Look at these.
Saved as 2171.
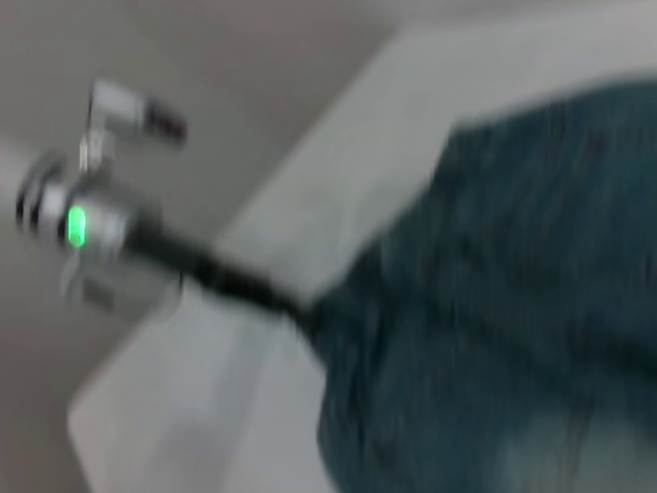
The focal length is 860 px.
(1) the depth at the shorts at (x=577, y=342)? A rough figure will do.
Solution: Somewhere near 46 cm.
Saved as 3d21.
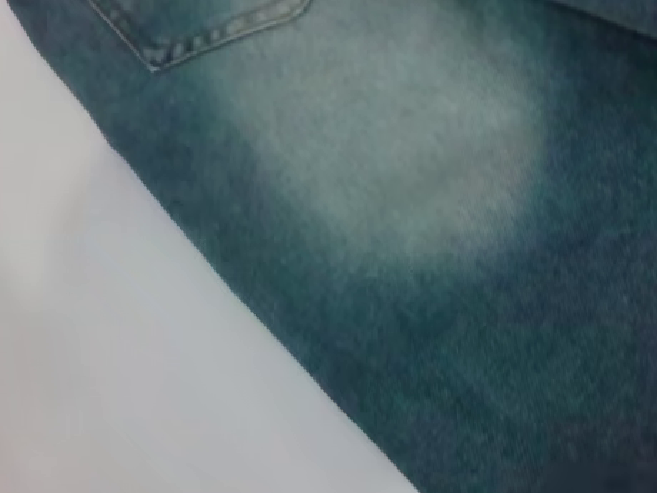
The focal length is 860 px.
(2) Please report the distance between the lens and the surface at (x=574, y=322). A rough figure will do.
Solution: Maybe 23 cm.
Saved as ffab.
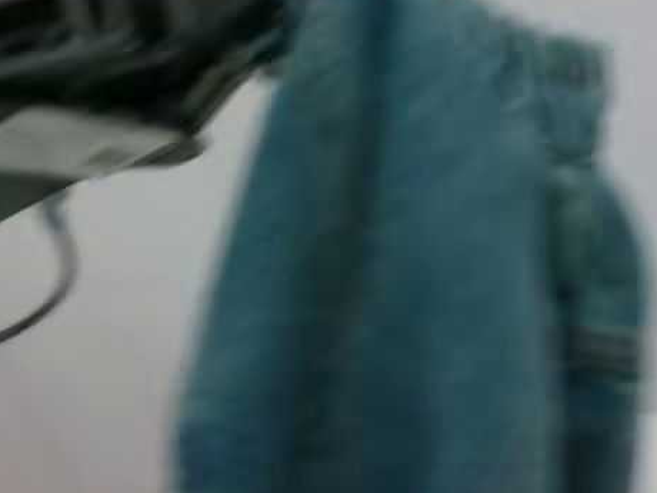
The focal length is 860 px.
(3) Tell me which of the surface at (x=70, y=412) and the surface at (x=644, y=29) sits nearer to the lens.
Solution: The surface at (x=644, y=29) is closest.
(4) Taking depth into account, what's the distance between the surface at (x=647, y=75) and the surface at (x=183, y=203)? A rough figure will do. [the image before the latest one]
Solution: ~16 cm
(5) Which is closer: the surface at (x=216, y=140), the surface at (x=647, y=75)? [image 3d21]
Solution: The surface at (x=647, y=75), it seems.
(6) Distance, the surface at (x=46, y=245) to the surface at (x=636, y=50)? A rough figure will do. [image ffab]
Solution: About 63 cm apart.
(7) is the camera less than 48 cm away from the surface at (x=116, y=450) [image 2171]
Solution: No.
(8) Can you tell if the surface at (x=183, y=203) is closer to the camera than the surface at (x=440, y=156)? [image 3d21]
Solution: No.
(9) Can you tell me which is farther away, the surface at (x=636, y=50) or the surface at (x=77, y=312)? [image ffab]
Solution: the surface at (x=77, y=312)
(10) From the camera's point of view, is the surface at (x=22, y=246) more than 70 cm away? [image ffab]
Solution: Yes.
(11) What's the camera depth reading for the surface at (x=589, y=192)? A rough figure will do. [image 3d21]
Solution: The surface at (x=589, y=192) sits about 24 cm away.
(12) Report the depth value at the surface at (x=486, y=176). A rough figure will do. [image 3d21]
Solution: 26 cm from the camera.
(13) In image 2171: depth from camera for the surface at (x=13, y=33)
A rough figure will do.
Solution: Somewhere near 124 cm.
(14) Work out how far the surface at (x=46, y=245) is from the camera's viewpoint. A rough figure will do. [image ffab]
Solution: The depth is 85 cm.
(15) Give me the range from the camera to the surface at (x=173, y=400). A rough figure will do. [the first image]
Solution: 79 cm.
